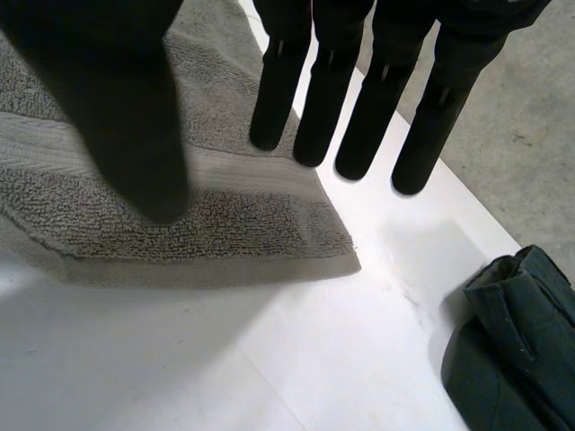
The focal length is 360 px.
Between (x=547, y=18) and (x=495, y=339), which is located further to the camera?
(x=547, y=18)

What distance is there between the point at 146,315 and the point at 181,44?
0.221 metres

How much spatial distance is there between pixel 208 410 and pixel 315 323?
0.280 ft

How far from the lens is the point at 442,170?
1.866 feet

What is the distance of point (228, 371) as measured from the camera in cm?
16.9

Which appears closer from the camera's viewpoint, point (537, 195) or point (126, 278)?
point (126, 278)

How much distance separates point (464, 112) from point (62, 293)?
598 mm

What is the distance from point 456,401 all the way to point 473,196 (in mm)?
432

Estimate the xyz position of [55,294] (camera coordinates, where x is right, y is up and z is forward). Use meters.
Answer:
(-0.095, -0.034, 0.146)

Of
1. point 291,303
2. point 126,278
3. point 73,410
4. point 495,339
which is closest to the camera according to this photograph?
point 73,410

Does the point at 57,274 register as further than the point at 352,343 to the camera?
No

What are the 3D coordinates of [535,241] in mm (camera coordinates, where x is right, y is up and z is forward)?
(412, -48, 575)

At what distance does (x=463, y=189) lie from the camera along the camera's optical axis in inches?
22.76

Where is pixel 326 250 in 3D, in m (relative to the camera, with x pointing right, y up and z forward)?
(0.031, -0.028, 0.258)

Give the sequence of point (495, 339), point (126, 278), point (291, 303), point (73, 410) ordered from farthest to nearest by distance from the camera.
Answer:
1. point (495, 339)
2. point (291, 303)
3. point (126, 278)
4. point (73, 410)

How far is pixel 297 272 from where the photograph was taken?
0.762ft

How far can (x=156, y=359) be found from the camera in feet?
0.504

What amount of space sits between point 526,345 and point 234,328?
202 mm

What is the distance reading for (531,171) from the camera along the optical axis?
0.545 meters

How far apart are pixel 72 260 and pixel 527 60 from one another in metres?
0.609

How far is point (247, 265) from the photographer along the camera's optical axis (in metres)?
0.208

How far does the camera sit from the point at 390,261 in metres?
0.308

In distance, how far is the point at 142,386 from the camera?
145 mm
